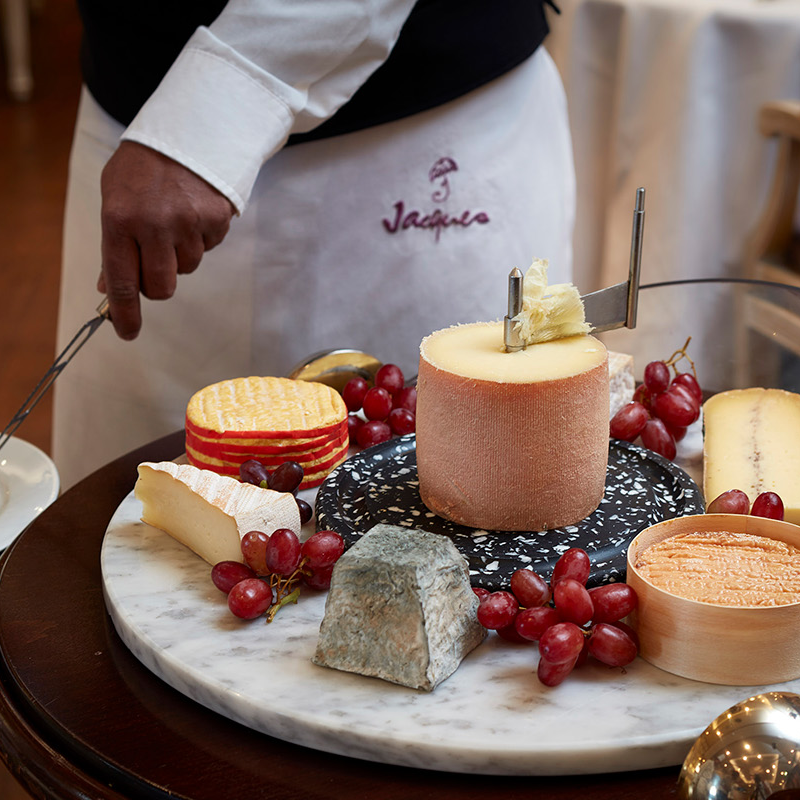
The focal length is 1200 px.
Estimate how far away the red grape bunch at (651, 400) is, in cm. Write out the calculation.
Endpoints: (691, 338), (629, 442)
Actual size ≈ 9.7 cm
Size in pixels = √((691 − 629)² + (442 − 338)²) = 121 px
Depth = focal length × actual size ÷ size in pixels = 1200 × 9.7 ÷ 121 = 96.2 cm
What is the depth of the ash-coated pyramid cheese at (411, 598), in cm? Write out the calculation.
Endpoints: (326, 593), (487, 633)
Actual size ≈ 9.1 cm
Size in pixels = √((487 − 326)² + (633 − 593)²) = 166 px
Depth = focal length × actual size ÷ size in pixels = 1200 × 9.1 ÷ 166 = 65.8 cm
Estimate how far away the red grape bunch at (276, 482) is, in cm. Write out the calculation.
Endpoints: (240, 465), (311, 514)
Actual size ≈ 6.3 cm
Size in pixels = √((311 − 240)² + (514 − 465)²) = 86 px
Depth = focal length × actual size ÷ size in pixels = 1200 × 6.3 ÷ 86 = 87.9 cm
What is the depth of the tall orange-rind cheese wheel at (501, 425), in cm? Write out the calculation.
Endpoints: (498, 322), (500, 530)
Actual size ≈ 13.5 cm
Size in pixels = √((500 − 498)² + (530 − 322)²) = 208 px
Depth = focal length × actual size ÷ size in pixels = 1200 × 13.5 ÷ 208 = 77.9 cm
